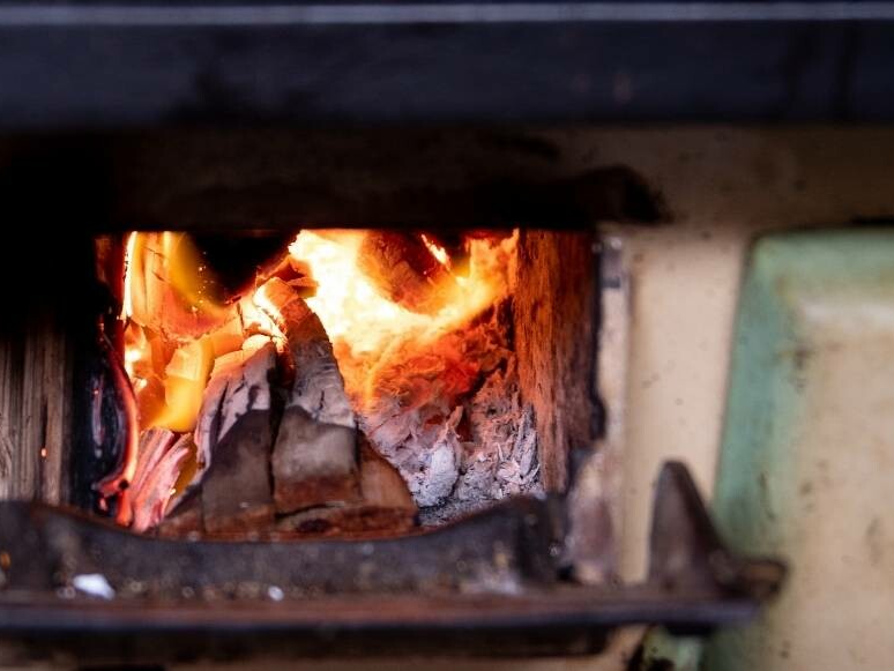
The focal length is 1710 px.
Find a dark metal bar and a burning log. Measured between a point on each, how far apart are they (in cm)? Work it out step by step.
Dark metal bar: at (306, 588), depth ≈ 60.3 cm
Burning log: at (310, 412), depth ≈ 72.0 cm
Difference in the image plane ≈ 5.7 cm
Depth difference = 72.0 - 60.3 = 11.7 cm
Straight-line distance = √(difference in the image plane² + depth difference²) = √(5.7² + 11.7²) = 13.0 cm
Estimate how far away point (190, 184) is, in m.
0.60
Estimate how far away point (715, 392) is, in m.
0.62
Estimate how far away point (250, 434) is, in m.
0.71
